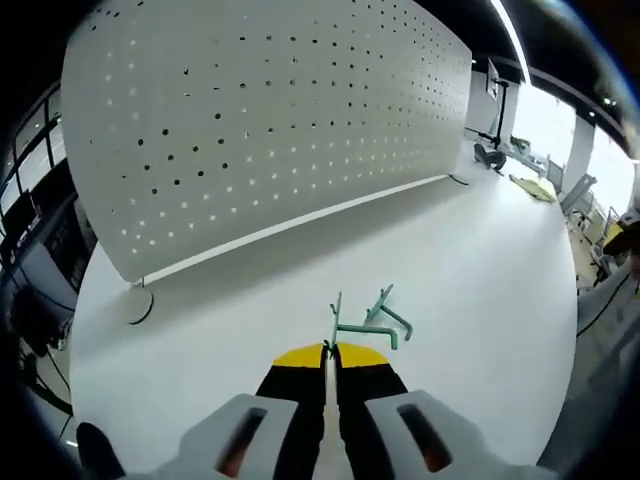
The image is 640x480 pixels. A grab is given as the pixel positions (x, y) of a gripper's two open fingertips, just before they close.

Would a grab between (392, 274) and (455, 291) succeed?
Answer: No

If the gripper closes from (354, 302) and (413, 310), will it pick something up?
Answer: Yes

